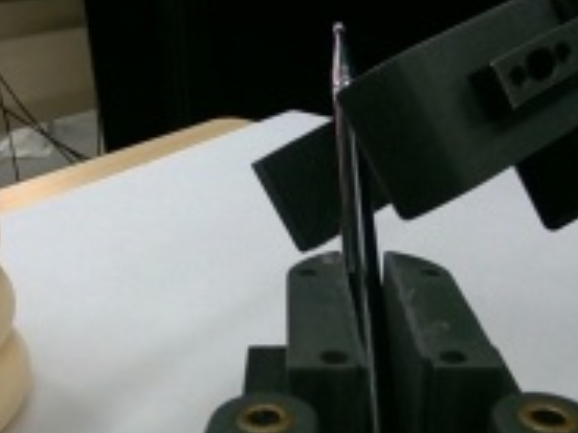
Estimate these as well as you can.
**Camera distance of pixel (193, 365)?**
322 mm.

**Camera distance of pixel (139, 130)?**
1629 mm.

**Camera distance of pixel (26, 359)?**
289 mm.

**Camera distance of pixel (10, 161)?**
1845 mm.

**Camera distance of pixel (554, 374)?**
312 mm.

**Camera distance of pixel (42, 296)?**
383 mm.

